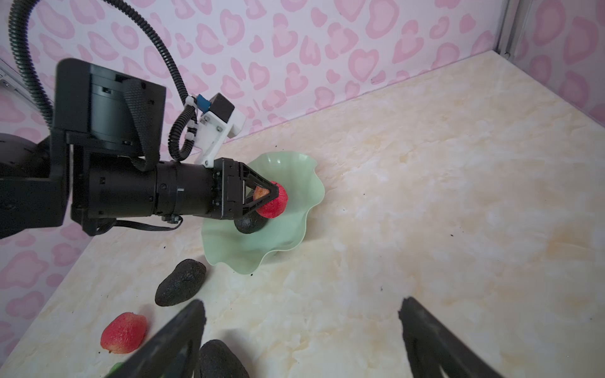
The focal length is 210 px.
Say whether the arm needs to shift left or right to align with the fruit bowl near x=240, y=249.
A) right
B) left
B)
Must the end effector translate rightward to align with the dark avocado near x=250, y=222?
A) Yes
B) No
B)
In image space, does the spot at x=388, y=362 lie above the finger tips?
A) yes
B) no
B)
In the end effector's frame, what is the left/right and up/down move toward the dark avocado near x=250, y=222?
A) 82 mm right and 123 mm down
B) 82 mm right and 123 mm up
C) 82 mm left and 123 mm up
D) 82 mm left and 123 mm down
D)
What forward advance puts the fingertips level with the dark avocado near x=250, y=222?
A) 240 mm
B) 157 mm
A)
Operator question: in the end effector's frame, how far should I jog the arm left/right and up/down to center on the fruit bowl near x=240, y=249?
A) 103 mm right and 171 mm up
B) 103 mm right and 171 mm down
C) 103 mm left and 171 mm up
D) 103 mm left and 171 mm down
D)
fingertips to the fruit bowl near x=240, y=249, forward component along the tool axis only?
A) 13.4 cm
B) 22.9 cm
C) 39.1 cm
B)
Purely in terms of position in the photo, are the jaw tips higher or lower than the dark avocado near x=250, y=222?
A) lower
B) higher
A)
